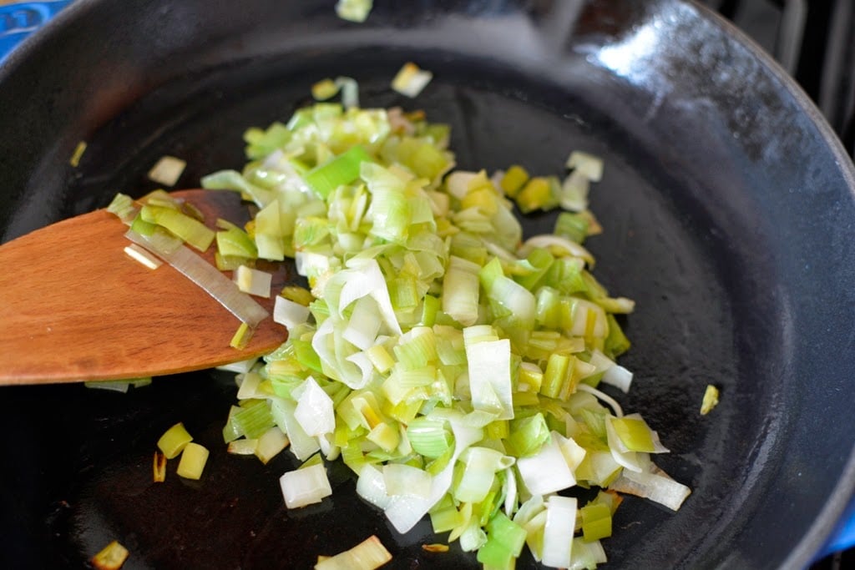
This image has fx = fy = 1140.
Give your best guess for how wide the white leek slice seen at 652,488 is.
8 mm

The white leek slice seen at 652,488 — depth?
353 mm

